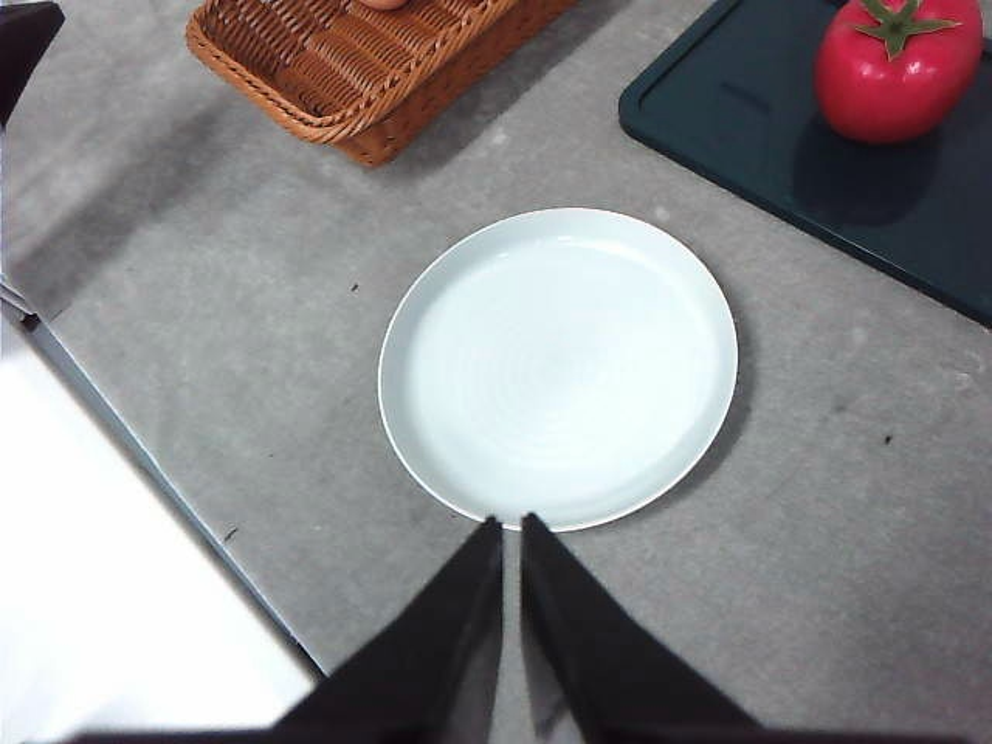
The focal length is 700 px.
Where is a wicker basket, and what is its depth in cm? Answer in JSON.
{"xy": [365, 56], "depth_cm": 50.7}
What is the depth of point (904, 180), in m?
0.373
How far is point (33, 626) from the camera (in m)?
0.372
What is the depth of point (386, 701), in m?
0.070
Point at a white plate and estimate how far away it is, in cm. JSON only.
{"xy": [560, 366], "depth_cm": 36.9}
